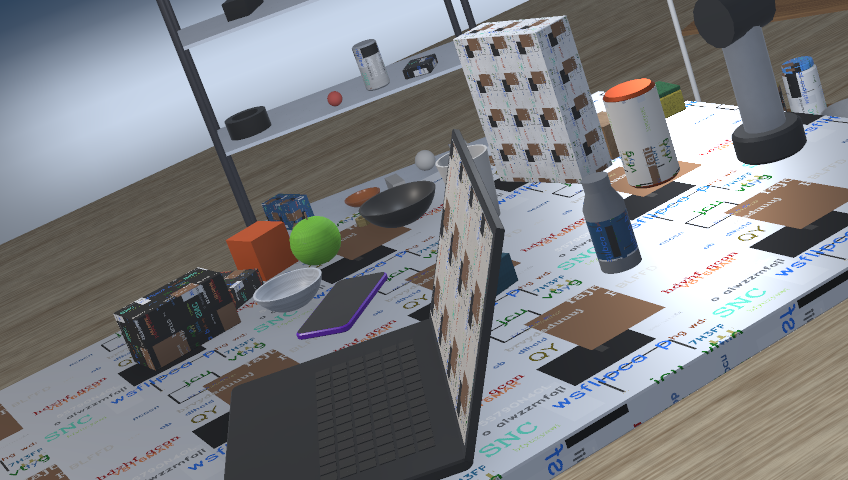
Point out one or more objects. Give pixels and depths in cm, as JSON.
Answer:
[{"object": "box", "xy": [533, 100], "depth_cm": 194.9}, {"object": "phone", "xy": [342, 306], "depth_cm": 180.9}]

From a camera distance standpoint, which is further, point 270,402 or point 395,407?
point 270,402

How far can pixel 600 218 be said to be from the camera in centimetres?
162.6

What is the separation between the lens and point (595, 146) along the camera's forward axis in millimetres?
1963

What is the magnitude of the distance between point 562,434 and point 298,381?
0.382 meters

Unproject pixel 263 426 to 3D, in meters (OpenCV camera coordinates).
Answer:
(-0.165, 0.191, 1.553)

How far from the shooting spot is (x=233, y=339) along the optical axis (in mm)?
1853

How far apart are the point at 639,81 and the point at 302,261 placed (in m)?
0.497

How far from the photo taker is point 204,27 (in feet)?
12.881

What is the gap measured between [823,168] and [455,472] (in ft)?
2.109

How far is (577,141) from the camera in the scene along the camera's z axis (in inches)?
76.46

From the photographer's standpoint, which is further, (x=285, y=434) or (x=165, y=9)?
(x=165, y=9)

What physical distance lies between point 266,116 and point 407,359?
7.962 feet

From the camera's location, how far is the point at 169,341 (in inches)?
72.71

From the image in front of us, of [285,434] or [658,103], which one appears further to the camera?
[658,103]

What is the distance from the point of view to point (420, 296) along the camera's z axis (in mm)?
1778

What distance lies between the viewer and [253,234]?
2023mm

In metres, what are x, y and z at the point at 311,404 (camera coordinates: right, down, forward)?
(-0.116, 0.170, 1.564)
